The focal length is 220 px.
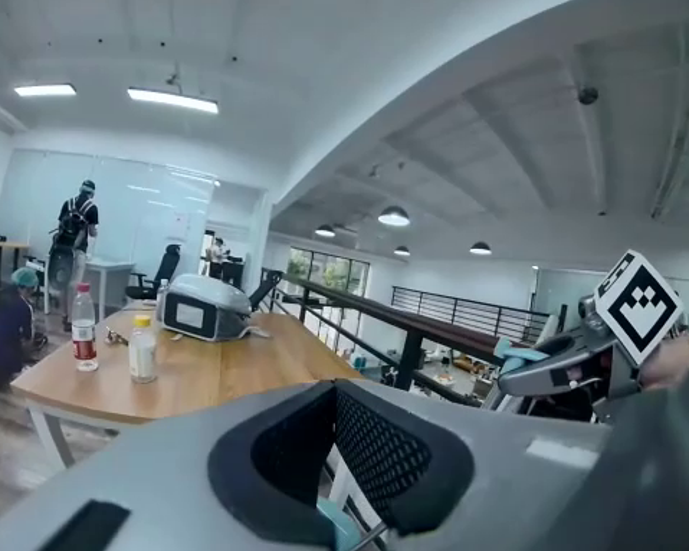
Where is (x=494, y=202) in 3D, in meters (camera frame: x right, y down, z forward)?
(3.677, -1.773, 4.616)

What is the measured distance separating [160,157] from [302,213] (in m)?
4.078

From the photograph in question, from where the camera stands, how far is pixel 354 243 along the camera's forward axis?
6.616 m

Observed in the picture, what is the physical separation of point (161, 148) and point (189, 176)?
27.01 inches

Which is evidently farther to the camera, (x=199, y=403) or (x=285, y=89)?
(x=285, y=89)

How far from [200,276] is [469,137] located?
4.018 meters

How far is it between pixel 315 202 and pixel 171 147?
13.476 feet

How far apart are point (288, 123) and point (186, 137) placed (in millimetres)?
1761

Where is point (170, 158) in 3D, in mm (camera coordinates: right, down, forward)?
(-2809, -1894, 2663)

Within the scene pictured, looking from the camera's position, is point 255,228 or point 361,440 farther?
point 255,228

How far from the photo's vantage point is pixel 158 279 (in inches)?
98.59

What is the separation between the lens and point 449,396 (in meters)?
0.666

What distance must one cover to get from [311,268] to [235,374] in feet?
20.946

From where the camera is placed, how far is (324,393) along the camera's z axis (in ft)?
0.316

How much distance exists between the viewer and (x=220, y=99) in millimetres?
2597

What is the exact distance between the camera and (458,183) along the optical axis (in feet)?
14.060

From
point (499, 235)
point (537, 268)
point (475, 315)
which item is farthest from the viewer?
point (475, 315)

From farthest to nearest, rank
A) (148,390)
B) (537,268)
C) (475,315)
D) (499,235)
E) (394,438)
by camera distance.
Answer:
(475,315) > (499,235) > (537,268) > (148,390) > (394,438)

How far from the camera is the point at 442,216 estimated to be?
5869mm

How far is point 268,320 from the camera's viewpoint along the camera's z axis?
1.242 metres

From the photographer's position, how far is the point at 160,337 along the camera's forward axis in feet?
2.170

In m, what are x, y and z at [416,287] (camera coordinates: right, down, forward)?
(2.504, 0.407, 7.398)

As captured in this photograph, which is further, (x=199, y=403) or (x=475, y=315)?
(x=475, y=315)
